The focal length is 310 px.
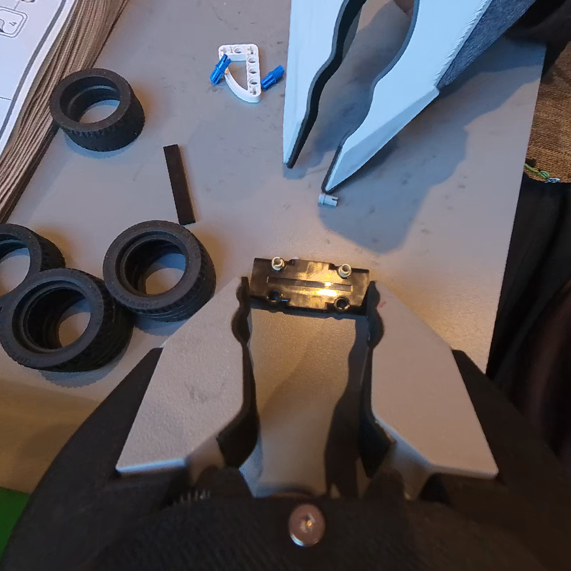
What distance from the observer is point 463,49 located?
4.75 inches

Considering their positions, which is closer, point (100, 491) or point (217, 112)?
point (100, 491)

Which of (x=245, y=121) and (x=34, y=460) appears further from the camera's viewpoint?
(x=245, y=121)

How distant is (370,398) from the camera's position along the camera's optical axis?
72 mm

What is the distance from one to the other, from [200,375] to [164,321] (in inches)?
3.08

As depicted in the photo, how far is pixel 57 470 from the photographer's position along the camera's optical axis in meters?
0.062

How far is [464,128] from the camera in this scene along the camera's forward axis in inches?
7.09

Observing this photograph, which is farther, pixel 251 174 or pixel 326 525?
pixel 251 174

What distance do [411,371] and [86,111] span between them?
223mm

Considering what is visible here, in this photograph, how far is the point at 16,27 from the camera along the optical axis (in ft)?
0.608

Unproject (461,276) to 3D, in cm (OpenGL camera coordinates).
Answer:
(9.1, 0.4, -15.1)

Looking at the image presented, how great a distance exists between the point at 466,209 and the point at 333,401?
0.125 m

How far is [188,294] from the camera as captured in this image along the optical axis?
13.5 cm

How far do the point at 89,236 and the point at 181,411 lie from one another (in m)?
0.134

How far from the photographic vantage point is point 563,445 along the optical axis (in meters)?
0.148

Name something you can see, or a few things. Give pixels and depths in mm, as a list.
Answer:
- black lego block (310, 285): 147 mm
- grey table (438, 282): 151 mm
- black flat strip (180, 184): 174 mm
- small grey pin (327, 200): 166 mm

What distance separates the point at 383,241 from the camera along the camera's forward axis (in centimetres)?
16.0

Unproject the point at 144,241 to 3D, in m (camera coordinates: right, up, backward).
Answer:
(-0.062, 0.018, -0.146)
